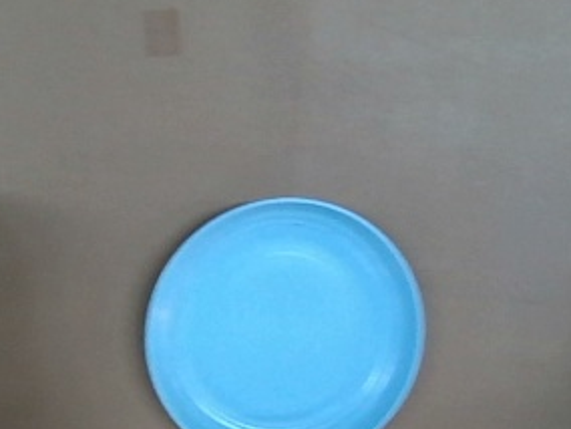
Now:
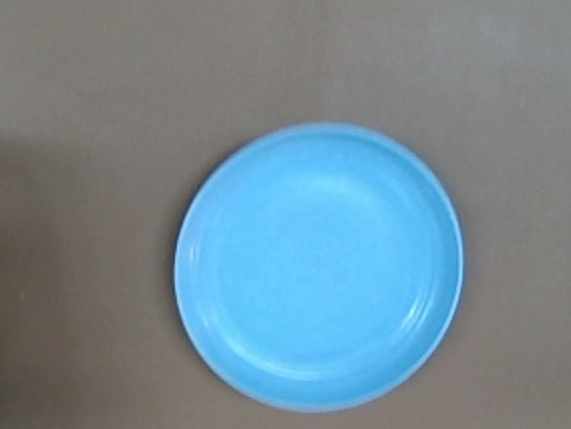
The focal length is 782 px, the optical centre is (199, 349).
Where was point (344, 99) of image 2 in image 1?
[314, 173]
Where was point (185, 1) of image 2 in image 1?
[167, 73]
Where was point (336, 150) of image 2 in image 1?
[306, 220]
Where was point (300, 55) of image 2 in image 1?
[274, 130]
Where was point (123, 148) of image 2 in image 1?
[101, 209]
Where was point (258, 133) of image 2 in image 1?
[231, 201]
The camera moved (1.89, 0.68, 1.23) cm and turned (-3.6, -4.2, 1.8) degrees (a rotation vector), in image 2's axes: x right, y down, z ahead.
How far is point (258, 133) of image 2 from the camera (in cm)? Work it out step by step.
Same point in image 1: (231, 201)
Lens distortion: small
Without the rotation = (231, 201) rotated by (3.6, 4.2, -1.8) degrees = (284, 147)
Shift in x = 284 - 258 = 26 px
Pixels from centre = 284 - 199 = 85 px
Depth = (focal length * move right - pixels from centre * move ahead) / shift = (782 * 1.89 - 85 * 1.23) / 26 = (1477.98 - 104.55) / 26 = 1373.43 / 26 = 52.8 cm
